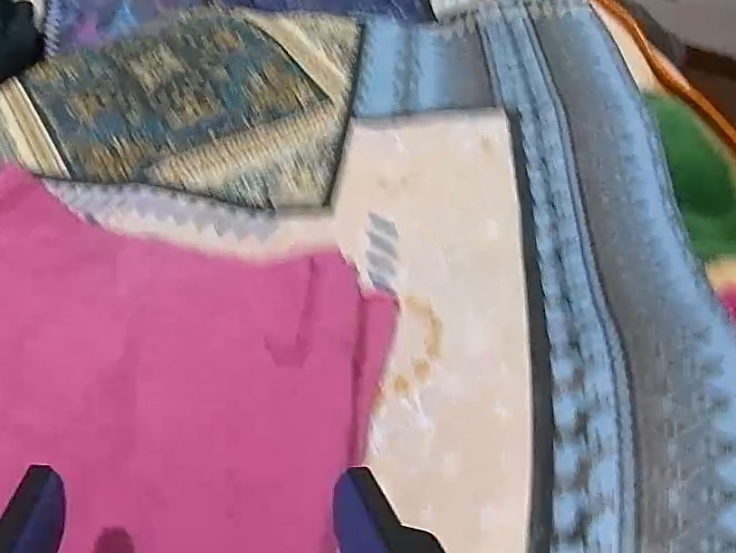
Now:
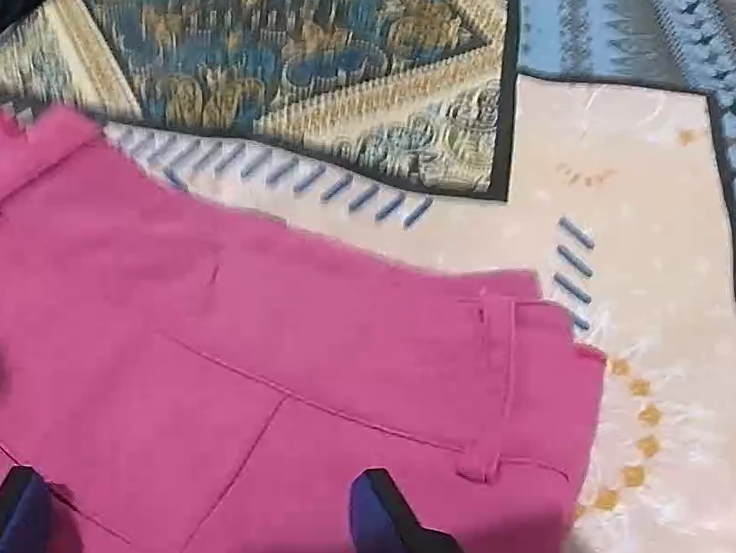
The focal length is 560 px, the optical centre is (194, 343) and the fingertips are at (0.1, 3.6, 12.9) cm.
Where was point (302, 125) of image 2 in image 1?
[182, 172]
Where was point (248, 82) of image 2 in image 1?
[144, 144]
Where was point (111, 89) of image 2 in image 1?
[46, 155]
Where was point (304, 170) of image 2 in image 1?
[182, 203]
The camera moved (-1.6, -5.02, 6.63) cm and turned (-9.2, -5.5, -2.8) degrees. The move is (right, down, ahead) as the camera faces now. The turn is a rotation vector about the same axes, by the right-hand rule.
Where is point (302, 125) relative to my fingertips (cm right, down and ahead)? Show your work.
Same point in image 1: (182, 172)
Lens distortion: too large to triangulate
Estimated depth: about 19.7 cm
Right of the camera: about 4.1 cm
Down from the camera: about -8.2 cm
Offset = (right, down, depth) - fingertips = (4.1, -8.2, 19.7) - (0.1, 3.6, 12.9) = (4.0, -11.8, 6.8) cm
Would the fingertips close on that exact spot? no
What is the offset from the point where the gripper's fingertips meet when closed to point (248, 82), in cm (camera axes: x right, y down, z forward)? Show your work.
Same point in image 1: (144, 144)
Lens distortion: too large to triangulate
Estimated depth: about 20.8 cm
Right of the camera: about 2.2 cm
Down from the camera: about -10.6 cm
Offset = (right, down, depth) - fingertips = (2.2, -10.6, 20.8) - (0.1, 3.6, 12.9) = (2.1, -14.2, 7.9) cm
Would the fingertips close on that exact spot? no
